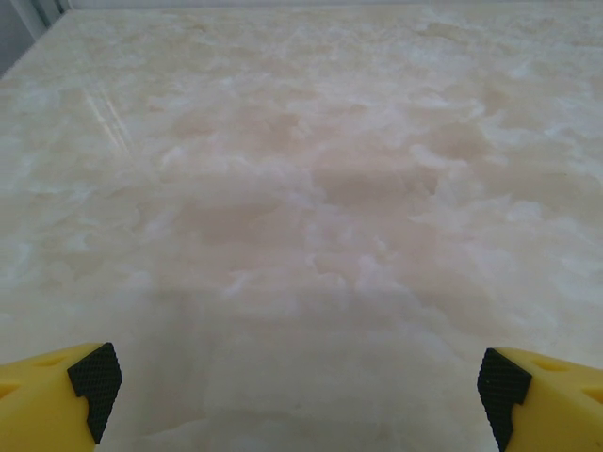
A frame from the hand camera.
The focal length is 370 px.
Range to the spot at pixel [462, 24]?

Looks like 32.3 cm.

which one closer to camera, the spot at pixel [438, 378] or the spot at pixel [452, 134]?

It looks like the spot at pixel [438, 378] is nearer.

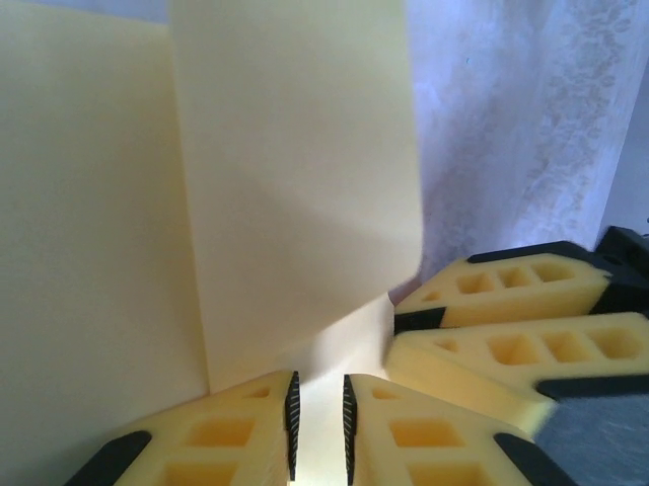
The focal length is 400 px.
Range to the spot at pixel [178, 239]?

Looks like 6.5 cm.

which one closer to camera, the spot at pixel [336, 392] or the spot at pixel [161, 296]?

It looks like the spot at pixel [161, 296] is nearer.

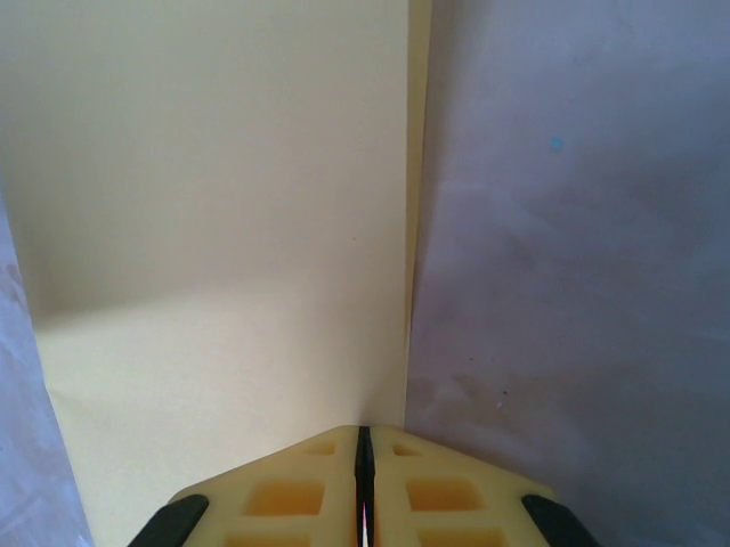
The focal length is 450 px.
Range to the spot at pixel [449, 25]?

Looks like 6.6 cm.

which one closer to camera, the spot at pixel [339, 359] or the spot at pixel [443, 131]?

It looks like the spot at pixel [443, 131] is nearer.

